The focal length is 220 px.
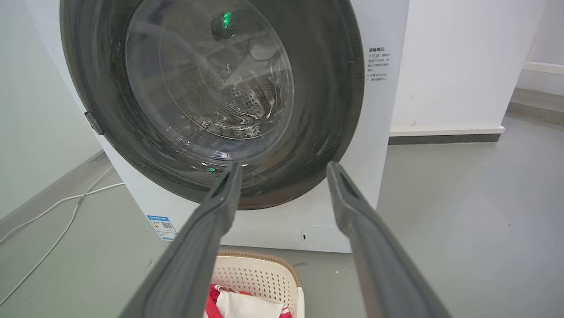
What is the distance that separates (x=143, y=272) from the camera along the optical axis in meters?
0.614

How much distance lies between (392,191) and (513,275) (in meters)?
0.371

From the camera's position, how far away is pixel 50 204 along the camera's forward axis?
96.9 cm

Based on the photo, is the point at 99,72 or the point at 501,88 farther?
the point at 501,88

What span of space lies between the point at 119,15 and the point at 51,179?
1180 mm

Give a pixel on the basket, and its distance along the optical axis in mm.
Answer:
(260, 276), 480 mm

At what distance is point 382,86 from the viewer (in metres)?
0.325

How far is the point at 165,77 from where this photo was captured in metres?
0.411

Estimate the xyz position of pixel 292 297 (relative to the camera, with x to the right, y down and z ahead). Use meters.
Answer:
(0.027, 0.294, 0.446)

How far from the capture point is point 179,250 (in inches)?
2.67

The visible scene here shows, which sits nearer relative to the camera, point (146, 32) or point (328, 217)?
point (146, 32)

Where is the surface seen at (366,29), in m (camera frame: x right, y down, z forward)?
(0.117, -0.170, 0.289)

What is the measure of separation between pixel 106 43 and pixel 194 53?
0.137 meters

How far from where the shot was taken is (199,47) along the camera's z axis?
14.64 inches

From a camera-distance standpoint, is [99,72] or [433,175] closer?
[99,72]

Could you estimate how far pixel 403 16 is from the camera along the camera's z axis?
27.4 centimetres

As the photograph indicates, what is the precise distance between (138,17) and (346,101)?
0.344 metres

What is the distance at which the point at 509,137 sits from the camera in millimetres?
929
